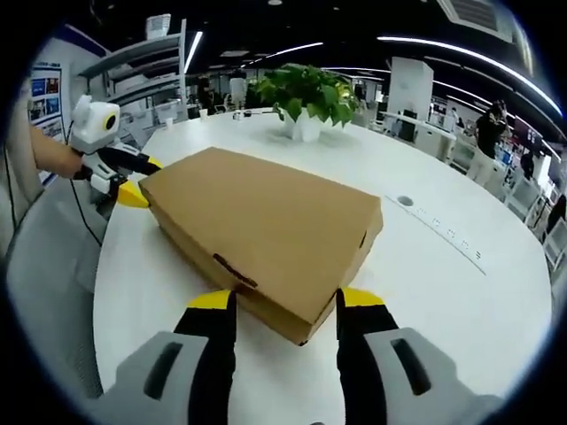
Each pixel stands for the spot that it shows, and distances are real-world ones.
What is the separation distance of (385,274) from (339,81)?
589mm

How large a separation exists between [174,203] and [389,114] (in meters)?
3.75

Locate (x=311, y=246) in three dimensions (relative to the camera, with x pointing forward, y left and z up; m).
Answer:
(0.125, -0.018, -0.025)

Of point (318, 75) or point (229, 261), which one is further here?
point (318, 75)

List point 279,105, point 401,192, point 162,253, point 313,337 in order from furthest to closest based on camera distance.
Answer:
point 279,105 → point 401,192 → point 162,253 → point 313,337

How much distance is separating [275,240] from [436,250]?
282mm

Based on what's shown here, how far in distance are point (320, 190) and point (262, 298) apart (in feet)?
0.39

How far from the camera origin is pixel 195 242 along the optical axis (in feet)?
0.43

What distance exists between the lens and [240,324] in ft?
0.53

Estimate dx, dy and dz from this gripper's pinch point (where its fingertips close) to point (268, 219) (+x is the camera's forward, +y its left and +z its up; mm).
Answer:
(20, 24, 48)

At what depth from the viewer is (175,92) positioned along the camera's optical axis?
3.38 meters

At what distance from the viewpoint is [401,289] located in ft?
0.61

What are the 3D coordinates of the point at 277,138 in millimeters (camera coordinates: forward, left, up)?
(675, 26, 270)

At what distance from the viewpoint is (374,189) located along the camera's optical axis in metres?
0.38

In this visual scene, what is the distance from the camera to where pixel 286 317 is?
96 mm

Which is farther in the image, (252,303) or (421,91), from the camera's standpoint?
(421,91)

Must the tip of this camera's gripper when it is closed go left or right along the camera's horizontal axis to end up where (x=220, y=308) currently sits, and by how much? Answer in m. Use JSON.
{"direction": "left", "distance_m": 0.045}

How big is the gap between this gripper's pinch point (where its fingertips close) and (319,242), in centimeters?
3.5

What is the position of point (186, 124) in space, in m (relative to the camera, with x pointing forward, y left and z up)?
(1.167, 0.740, 0.643)

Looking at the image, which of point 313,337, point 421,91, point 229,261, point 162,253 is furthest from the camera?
point 421,91

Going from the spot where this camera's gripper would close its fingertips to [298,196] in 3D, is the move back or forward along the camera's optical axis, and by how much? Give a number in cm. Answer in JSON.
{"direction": "forward", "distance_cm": 4.6}

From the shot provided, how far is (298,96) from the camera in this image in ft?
1.70

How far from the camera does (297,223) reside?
144mm

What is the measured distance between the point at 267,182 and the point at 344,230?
0.10 m

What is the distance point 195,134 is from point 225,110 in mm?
4772

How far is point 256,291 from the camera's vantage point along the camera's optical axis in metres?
0.10

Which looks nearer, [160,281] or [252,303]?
[252,303]
